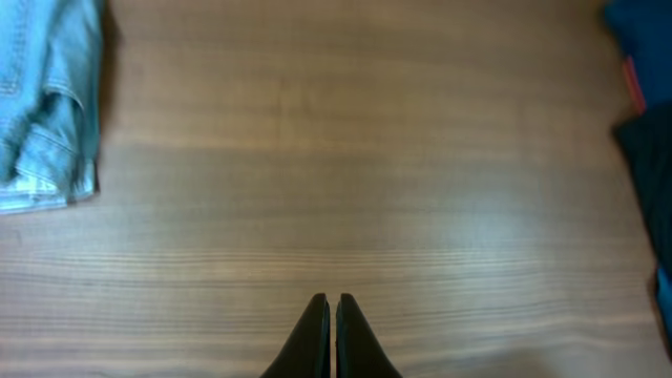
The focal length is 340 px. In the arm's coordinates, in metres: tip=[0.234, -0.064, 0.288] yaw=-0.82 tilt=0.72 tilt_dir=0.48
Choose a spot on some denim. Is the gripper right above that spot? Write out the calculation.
Denim: at (49, 27)
Where the gripper would land: (273, 278)
Offset right in the picture ≈ -0.240 m
Offset up in the picture ≈ 0.244 m
Picture right, in the arm's axes = (cos(yaw), sin(yaw)) = (cos(-0.82), sin(-0.82)) = (0.682, -0.731)
Picture up, in the arm's axes = (-sin(yaw), cos(yaw)) = (0.731, 0.682)
Move = offset right · picture right + offset up · picture up = -0.240 · (0.682, -0.731) + 0.244 · (0.731, 0.682) = (0.015, 0.342) m
Goal = tip + move = (0.234, -0.064) + (0.015, 0.342) = (0.249, 0.278) m
Distance to move = √(0.015² + 0.342²) = 0.342 m
Lined up (within 0.02 m)? 0.342 ≥ 0.02, so no
